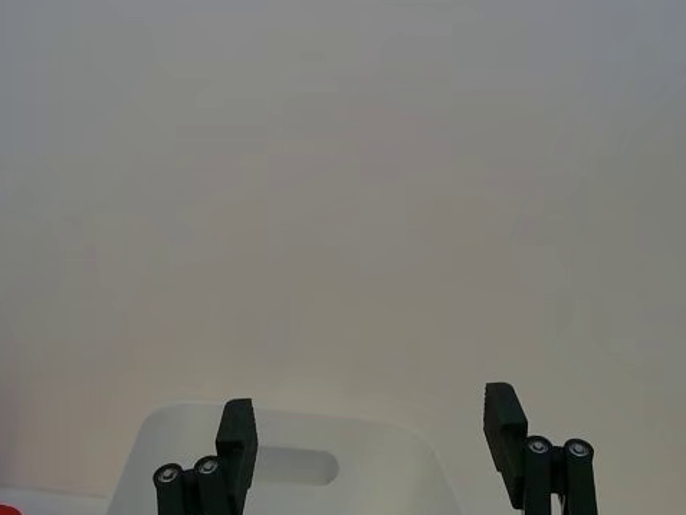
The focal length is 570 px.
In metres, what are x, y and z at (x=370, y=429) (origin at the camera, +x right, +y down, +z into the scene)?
(0.019, 0.120, 0.405)

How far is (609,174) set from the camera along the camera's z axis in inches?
15.20

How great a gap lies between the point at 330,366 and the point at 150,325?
0.13 metres

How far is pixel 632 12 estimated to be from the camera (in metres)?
0.35

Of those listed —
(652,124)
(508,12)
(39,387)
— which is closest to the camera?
(508,12)

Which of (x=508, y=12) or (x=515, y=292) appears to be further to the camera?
(x=515, y=292)

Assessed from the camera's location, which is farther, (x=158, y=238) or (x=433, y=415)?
(x=433, y=415)

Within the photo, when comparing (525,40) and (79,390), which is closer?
(525,40)

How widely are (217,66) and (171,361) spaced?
21.0cm

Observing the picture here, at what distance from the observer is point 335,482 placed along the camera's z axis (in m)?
0.41

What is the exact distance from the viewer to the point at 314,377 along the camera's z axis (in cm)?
42.5

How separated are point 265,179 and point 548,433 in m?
0.30

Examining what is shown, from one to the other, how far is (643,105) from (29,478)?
1.710 feet

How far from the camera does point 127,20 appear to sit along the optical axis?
1.124 ft

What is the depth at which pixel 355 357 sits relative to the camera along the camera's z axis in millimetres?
422

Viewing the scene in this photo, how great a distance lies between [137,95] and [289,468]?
274mm

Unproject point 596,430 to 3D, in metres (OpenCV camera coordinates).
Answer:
(0.202, 0.138, 0.454)

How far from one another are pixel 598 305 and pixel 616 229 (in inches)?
2.33

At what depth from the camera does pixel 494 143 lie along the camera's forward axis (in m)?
0.38

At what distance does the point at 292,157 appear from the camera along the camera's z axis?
37.3 cm

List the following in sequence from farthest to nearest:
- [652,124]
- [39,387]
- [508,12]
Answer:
[39,387] > [652,124] > [508,12]

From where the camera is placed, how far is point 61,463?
439mm

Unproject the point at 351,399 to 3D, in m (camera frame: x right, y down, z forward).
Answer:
(0.007, 0.106, 0.433)
